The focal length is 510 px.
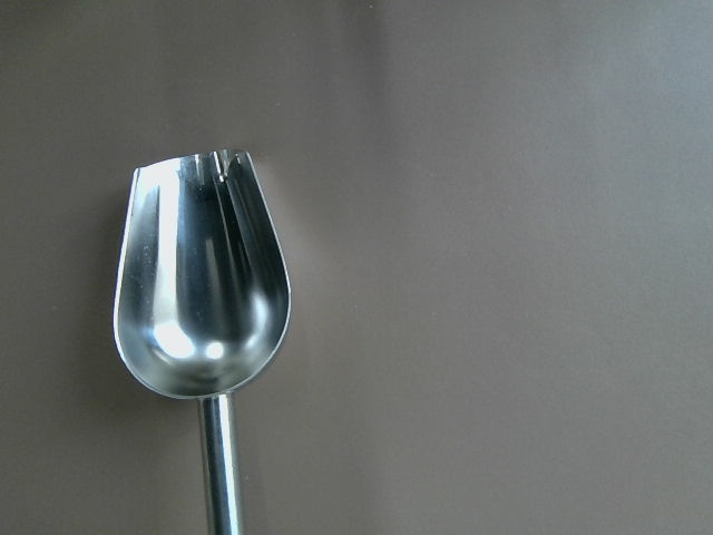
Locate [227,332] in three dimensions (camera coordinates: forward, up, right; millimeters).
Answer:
(295, -38, -74)

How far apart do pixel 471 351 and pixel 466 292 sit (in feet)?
0.11

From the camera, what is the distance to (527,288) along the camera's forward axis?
11.70 inches

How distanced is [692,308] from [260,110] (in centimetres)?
27.6

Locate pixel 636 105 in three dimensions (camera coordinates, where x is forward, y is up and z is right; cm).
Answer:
(29.8, 9.3, 16.1)

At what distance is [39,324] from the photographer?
316 mm

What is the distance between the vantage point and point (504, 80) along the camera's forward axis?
0.997 ft

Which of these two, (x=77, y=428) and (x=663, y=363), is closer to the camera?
(x=663, y=363)

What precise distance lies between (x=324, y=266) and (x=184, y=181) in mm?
97

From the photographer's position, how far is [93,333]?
1.028 feet

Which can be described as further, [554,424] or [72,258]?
[72,258]

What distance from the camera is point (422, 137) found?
306 mm

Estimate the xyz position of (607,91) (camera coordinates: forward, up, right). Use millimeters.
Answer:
(299, 101, 145)

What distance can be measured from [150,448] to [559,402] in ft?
0.79

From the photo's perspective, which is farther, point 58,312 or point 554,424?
point 58,312

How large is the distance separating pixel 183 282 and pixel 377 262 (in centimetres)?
11.3

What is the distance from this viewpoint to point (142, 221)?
0.971 ft

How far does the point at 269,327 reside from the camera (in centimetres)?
29.5

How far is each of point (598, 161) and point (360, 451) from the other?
0.22 m

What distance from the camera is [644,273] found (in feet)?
0.96

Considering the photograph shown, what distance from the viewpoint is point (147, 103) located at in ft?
1.04
